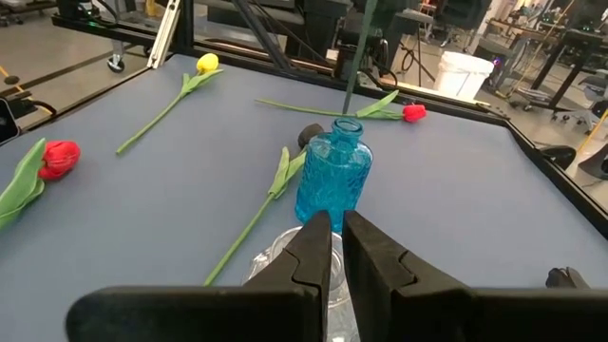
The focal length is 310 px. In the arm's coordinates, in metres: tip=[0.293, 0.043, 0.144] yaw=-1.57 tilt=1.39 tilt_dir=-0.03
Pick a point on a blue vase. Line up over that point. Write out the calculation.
Blue vase: at (338, 156)
Going straight down, the gripper lands: below the image
Error right in the image ≈ 0.030 m
Error up in the image ≈ 0.170 m
Image right, in the arm's axes = (cos(yaw), sin(yaw)) = (cos(-1.57), sin(-1.57)) = (0.001, -1.000)
Image up, in the arm's axes = (-sin(yaw), cos(yaw)) = (1.000, 0.001)
Move = error right × image right + error up × image up = 0.030 × (0.001, -1.000) + 0.170 × (1.000, 0.001) = (0.170, -0.030) m
New position = tip + move = (0.293, 0.043) + (0.170, -0.030) = (0.463, 0.013) m
Distance to move = √(0.170² + (-0.030)²) = 0.173 m
Lined up before moving (within 0.02 m)? 0.173 ≥ 0.02, so no
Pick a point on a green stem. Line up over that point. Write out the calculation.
Green stem: at (245, 232)
Going straight down, the gripper lands: below the image
Error right in the image ≈ -0.045 m
Error up in the image ≈ 0.137 m
Image right, in the arm's axes = (cos(yaw), sin(yaw)) = (cos(-1.57), sin(-1.57)) = (0.001, -1.000)
Image up, in the arm's axes = (-sin(yaw), cos(yaw)) = (1.000, 0.001)
Move = error right × image right + error up × image up = -0.045 × (0.001, -1.000) + 0.137 × (1.000, 0.001) = (0.137, 0.045) m
New position = tip + move = (0.293, 0.043) + (0.137, 0.045) = (0.430, 0.088) m
Distance to move = √(0.137² + 0.045²) = 0.144 m
Lined up before moving (within 0.02 m)? 0.144 ≥ 0.02, so no
